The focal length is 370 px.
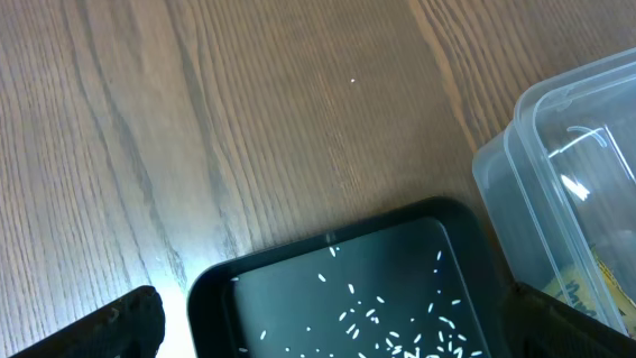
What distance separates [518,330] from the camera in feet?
0.271

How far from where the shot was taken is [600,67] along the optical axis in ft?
0.602

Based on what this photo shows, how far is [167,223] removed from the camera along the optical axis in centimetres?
27.2

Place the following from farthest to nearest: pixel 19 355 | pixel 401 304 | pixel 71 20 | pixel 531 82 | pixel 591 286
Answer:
pixel 71 20 → pixel 531 82 → pixel 401 304 → pixel 591 286 → pixel 19 355

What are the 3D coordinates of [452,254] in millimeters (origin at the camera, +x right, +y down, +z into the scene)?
(97, 54, 259)

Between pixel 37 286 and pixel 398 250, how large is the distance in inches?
10.33

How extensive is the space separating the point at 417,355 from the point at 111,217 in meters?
0.243

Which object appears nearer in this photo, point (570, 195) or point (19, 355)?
point (19, 355)

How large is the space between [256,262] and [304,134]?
0.332 ft

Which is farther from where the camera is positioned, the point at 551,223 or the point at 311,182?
the point at 311,182

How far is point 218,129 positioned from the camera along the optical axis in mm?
284

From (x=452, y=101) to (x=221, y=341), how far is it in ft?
0.800

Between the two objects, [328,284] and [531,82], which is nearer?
[328,284]

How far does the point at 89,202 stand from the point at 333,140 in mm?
190

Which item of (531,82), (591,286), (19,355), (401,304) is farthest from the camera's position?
(531,82)

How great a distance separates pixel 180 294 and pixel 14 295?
0.395ft

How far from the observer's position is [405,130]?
27.9 cm

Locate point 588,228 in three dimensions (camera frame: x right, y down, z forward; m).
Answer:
(0.198, 0.036, 0.258)

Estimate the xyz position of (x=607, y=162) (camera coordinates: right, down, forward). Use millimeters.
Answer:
(219, -13, 265)

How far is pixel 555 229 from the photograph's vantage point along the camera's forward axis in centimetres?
17.5

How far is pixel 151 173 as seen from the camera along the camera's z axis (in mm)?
280

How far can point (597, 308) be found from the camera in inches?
6.44

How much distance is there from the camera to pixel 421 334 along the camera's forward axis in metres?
0.251
